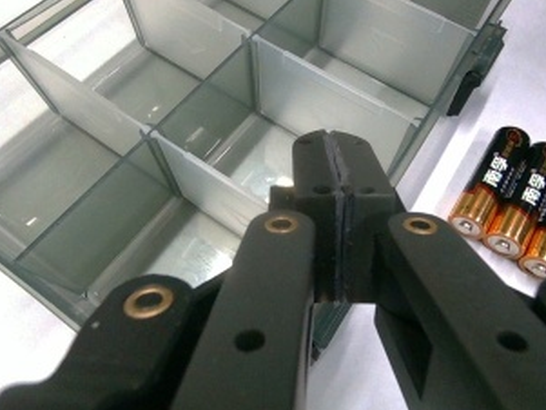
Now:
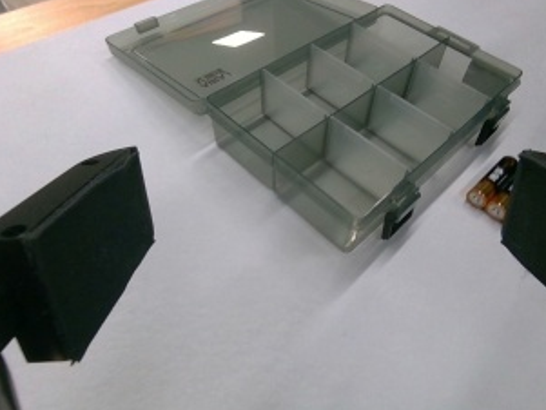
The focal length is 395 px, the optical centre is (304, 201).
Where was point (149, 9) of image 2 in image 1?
out of view
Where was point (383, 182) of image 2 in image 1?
hidden
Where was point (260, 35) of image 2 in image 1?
out of view
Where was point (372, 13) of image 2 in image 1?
out of view
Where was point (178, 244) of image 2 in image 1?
out of view
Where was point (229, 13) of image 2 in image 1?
out of view
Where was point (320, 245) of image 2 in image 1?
hidden
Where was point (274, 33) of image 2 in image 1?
out of view
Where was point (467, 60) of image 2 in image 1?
out of view
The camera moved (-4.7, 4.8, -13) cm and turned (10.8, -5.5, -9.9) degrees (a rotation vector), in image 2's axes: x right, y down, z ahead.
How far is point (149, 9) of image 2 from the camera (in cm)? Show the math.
Match in image 1: out of view, so can't triangulate
Depth ≈ 38.2 cm
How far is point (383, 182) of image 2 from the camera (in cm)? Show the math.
Match in image 1: hidden, so can't triangulate
Depth ≈ 24.8 cm
